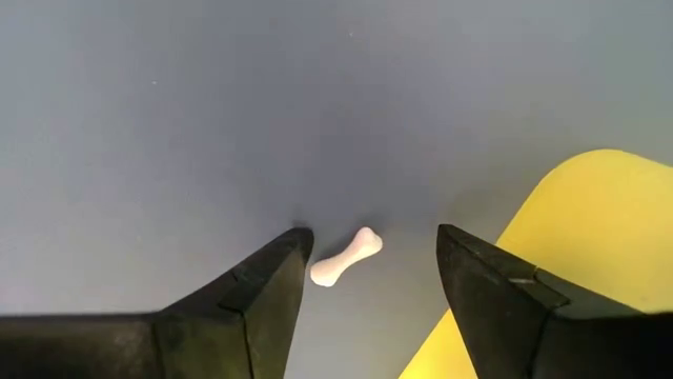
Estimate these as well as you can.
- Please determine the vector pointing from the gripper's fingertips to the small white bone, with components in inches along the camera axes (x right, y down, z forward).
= (-0.1, -0.1, -0.3)
